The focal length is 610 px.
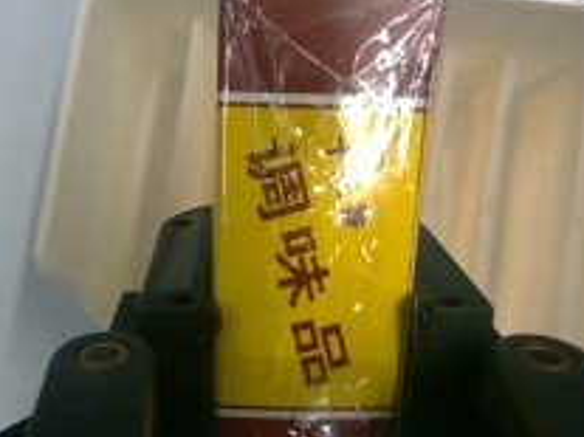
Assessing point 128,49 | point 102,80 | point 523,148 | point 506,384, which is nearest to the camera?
point 506,384

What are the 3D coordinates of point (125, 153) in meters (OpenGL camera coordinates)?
(-0.078, 0.030, -0.279)

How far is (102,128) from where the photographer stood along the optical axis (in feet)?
0.800

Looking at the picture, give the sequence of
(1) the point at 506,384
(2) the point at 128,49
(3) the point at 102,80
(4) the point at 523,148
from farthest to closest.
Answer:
(4) the point at 523,148 > (2) the point at 128,49 > (3) the point at 102,80 > (1) the point at 506,384

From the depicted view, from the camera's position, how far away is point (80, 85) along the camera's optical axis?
0.718 ft

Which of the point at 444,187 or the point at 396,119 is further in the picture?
the point at 444,187

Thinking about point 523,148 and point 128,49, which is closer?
point 128,49

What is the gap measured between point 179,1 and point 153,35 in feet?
0.100

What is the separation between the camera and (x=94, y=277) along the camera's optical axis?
24.6cm

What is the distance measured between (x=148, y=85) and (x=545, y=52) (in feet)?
0.584

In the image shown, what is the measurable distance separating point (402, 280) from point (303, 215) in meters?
0.016

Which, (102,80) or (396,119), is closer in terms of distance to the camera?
(396,119)

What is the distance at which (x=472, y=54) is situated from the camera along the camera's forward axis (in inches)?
10.26

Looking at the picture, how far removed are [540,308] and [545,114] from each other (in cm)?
8.9

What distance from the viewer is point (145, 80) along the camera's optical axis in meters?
0.297

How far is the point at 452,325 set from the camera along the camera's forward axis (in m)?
0.079

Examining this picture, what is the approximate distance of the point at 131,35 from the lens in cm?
25.9

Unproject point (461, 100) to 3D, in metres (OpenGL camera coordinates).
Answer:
(0.075, 0.053, -0.286)

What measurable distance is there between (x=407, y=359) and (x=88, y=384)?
0.132 ft

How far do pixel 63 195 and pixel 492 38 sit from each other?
0.174m

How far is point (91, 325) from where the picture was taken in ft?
0.974

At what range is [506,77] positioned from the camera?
0.848ft

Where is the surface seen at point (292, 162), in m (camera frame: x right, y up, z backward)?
(0.000, 0.007, -0.076)
